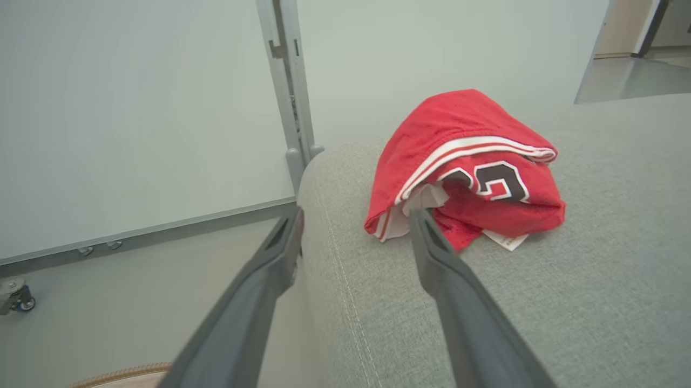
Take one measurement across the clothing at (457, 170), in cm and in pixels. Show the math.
Physical size ≈ 14.0 cm
Edge pixels: (445, 93), (469, 243)
Apparent size = √((469 − 445)² + (243 − 93)²) = 152 px
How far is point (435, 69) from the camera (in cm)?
73.9
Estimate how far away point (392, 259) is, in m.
0.25
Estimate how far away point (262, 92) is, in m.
0.66
